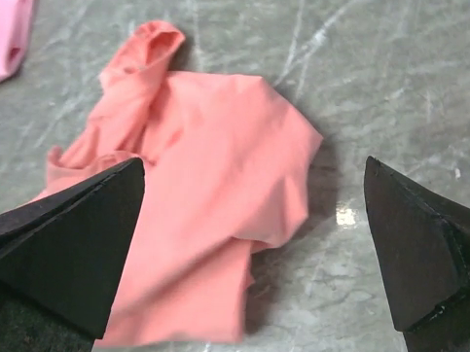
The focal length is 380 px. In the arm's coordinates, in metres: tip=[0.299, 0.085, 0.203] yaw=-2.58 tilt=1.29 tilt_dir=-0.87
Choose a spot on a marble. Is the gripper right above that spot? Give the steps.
Marble: at (406, 14)
Spot straight below the gripper: (369, 224)
Gap right in the image ≈ 0.053 m
Gap up in the image ≈ 0.190 m
Image right, in the arm's axes = (cos(yaw), sin(yaw)) = (cos(-2.58), sin(-2.58)) = (-0.846, -0.533)
Image up, in the arm's axes = (-sin(yaw), cos(yaw)) = (0.533, -0.846)
Move = gap right × image right + gap up × image up = 0.053 × (-0.846, -0.533) + 0.190 × (0.533, -0.846) = (0.056, -0.189) m
New position = tip + move = (0.299, 0.085) + (0.056, -0.189) = (0.355, -0.104) m
Length of the move = √(0.056² + (-0.189)²) = 0.197 m
Lined up (within 0.02 m)? 0.197 ≥ 0.02, so no
